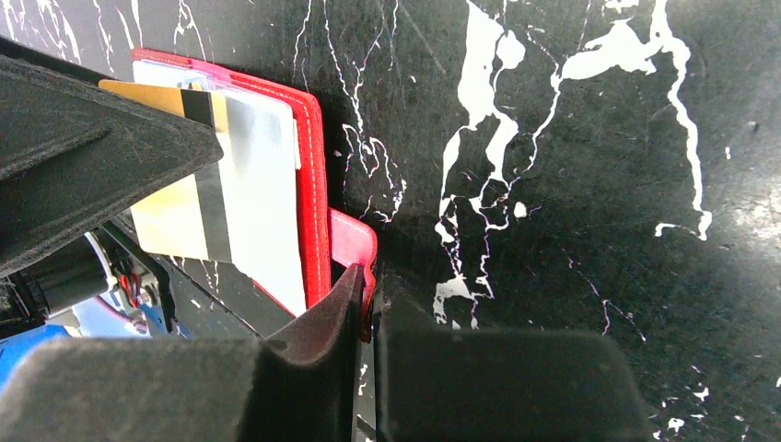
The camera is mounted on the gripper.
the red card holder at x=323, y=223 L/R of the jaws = Left.
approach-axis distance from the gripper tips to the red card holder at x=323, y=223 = 1.9 centimeters.
